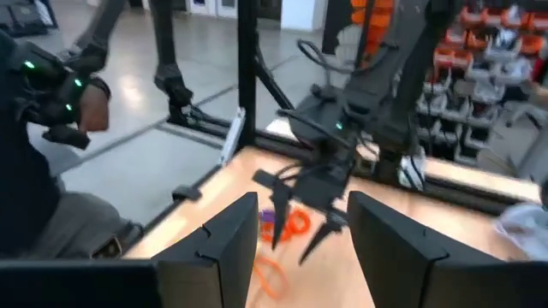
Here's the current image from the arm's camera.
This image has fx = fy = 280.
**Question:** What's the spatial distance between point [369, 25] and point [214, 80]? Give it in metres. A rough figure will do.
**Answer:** 1.9

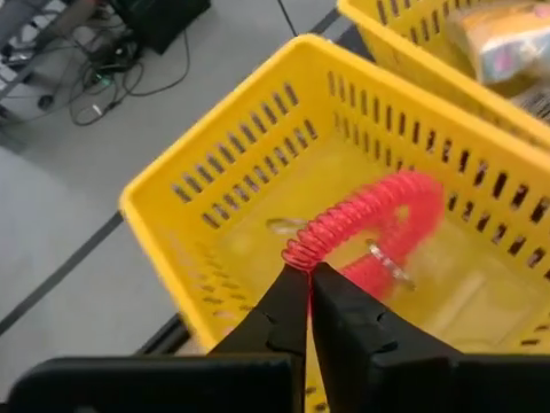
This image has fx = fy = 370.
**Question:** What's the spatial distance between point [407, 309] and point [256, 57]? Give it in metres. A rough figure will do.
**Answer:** 1.8

